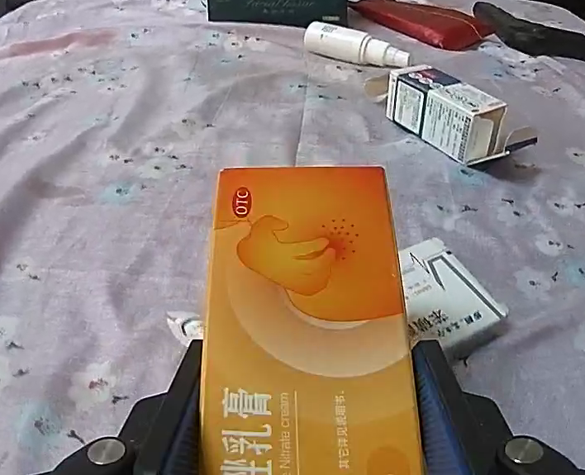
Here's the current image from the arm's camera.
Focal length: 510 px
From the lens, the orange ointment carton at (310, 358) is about 4.1 inches away.
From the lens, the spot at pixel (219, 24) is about 19.1 inches away.
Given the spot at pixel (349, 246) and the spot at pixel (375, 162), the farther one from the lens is the spot at pixel (375, 162).
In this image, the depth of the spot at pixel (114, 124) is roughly 13.0 inches.
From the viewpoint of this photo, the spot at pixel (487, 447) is 3.0 inches away.
